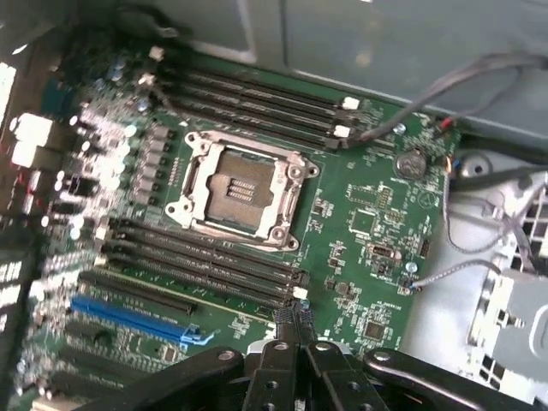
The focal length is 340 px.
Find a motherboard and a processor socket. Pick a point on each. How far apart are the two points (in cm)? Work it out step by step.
Motherboard: pixel (208, 210), depth ≈ 25.0 cm
Processor socket: pixel (242, 183), depth ≈ 25.1 cm
Gap across the image ≈ 3.2 cm
Depth gap = 25.1 - 25.0 = 0.1 cm
Total distance = √(gap across the image² + depth gap²) = √(3.2² + 0.1²) = 3.2 cm
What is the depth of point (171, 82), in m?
0.25
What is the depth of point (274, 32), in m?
0.20
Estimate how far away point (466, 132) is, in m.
0.26
